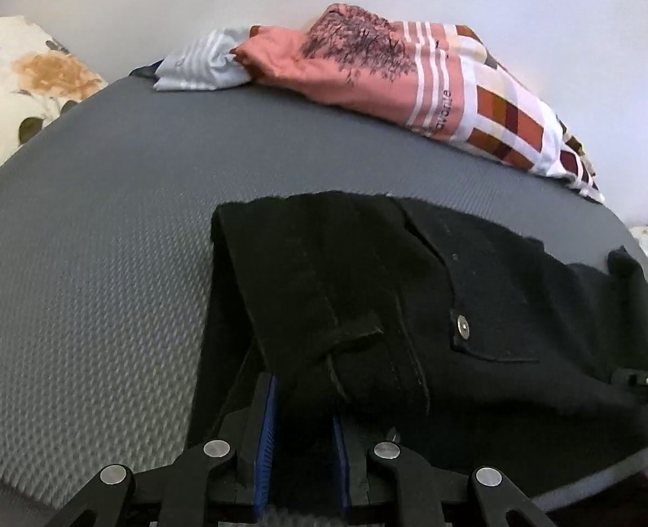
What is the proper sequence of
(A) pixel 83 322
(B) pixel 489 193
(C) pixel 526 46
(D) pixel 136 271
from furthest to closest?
1. (C) pixel 526 46
2. (B) pixel 489 193
3. (D) pixel 136 271
4. (A) pixel 83 322

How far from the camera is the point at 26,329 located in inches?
6.44

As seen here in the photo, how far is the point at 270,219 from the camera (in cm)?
19.6

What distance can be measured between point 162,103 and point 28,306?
37.3 centimetres

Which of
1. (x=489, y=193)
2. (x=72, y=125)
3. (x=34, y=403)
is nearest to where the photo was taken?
(x=34, y=403)

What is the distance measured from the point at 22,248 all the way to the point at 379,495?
30.8 centimetres

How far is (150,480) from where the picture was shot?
61mm

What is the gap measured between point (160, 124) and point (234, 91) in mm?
176

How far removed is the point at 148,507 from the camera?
5.4 cm

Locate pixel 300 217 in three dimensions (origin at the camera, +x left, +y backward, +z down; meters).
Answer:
(0.013, -0.194, -0.026)

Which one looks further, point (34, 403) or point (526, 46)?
point (526, 46)

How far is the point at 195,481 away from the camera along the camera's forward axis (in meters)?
0.059

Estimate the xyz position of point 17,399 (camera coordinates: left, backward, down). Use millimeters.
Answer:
(185, -131, 77)

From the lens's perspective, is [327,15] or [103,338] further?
[327,15]

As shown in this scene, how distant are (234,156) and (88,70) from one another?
0.448 m

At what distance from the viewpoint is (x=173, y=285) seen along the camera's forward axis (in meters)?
0.223

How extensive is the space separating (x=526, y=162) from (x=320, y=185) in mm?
456

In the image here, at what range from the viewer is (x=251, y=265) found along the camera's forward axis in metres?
0.171

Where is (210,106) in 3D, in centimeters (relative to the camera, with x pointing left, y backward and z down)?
(16.2, -44.8, -23.7)

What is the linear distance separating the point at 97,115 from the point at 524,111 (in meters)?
0.715

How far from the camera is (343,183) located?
370mm

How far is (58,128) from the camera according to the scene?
34.0 centimetres

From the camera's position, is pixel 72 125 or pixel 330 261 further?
pixel 72 125
